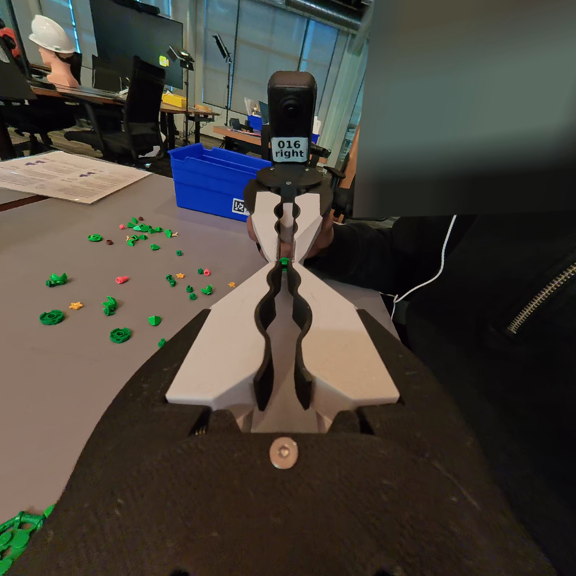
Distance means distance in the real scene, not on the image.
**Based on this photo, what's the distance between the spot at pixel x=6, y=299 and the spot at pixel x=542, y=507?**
0.454 m

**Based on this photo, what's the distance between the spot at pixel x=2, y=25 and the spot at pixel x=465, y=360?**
3.018 m

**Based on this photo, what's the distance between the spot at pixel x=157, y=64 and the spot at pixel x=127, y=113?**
4.340 m

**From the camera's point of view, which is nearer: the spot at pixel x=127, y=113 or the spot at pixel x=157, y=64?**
the spot at pixel x=127, y=113

